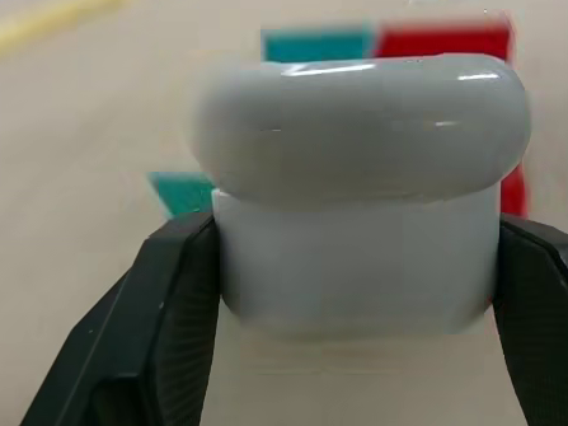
[request] How far back from the lens is the point at <294, 191>?
[reply] 77 millimetres
[request] the point at <437, 186> further than 100 millimetres from cam
[reply] No
[request] Estimate how far from the lens the point at <139, 277> is.
[reply] 73 millimetres
[request] For this image, determine the depth of the point at <294, 197>.
[reply] 78 millimetres
[request] Compute the depth of the point at <189, 244> in camera coordinates.
[reply] 81 millimetres
[request] Estimate depth: the point at <294, 338>.
[reply] 84 millimetres
